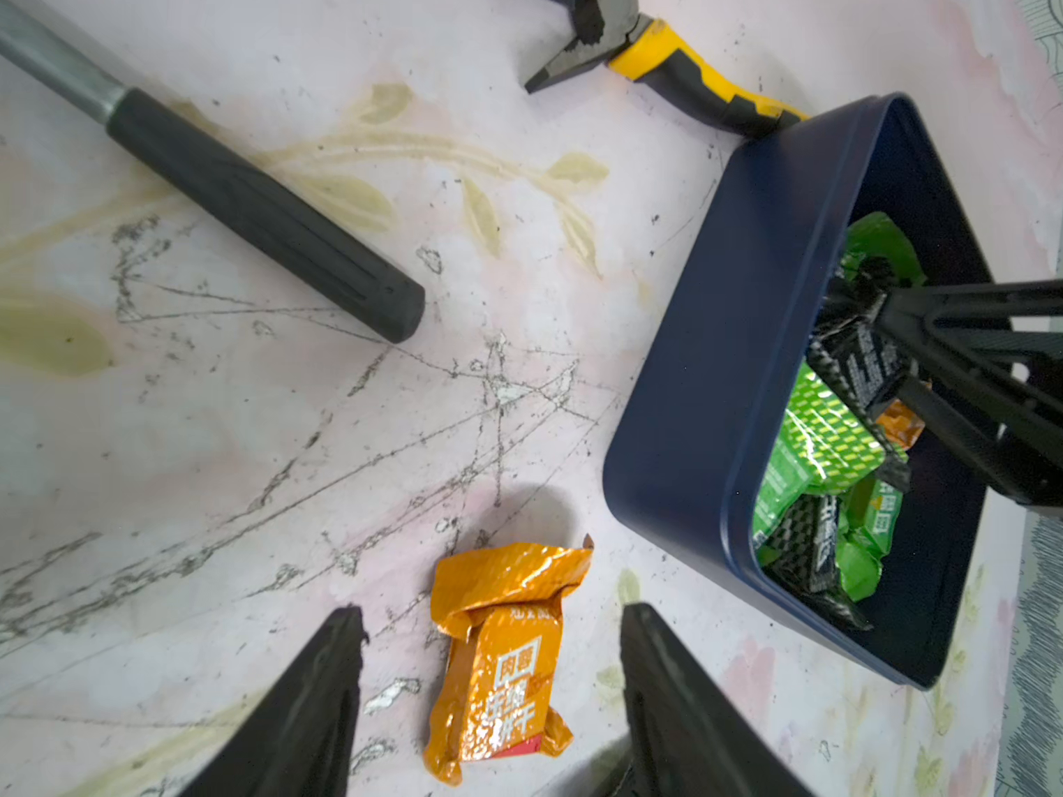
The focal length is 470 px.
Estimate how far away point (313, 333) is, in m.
0.133
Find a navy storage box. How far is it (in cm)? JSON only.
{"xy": [853, 164], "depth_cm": 16.7}
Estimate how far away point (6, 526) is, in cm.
10.3
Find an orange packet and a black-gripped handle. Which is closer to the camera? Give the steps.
Orange packet: pixel (499, 592), depth ≈ 14.6 cm
Black-gripped handle: pixel (206, 170), depth ≈ 10.9 cm
Compare the depths: 10.9 < 14.6
Closer to the camera: black-gripped handle
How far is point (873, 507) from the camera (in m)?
0.222
